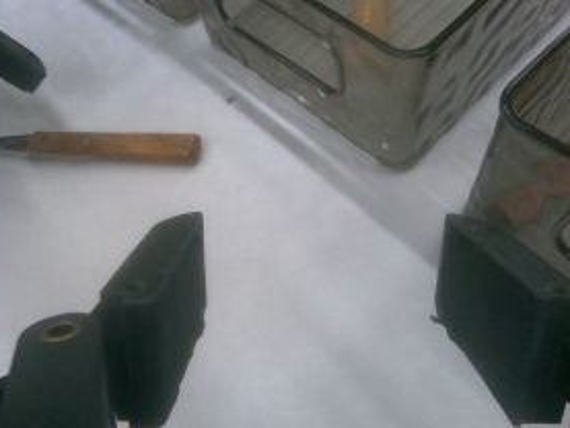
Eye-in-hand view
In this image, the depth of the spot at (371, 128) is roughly 19.5 cm.
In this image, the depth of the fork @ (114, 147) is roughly 23.4 cm.
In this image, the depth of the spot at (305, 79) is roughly 20.7 cm.
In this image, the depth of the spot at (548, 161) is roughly 12.9 cm.
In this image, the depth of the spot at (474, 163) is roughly 20.8 cm.
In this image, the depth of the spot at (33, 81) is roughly 24.4 cm.
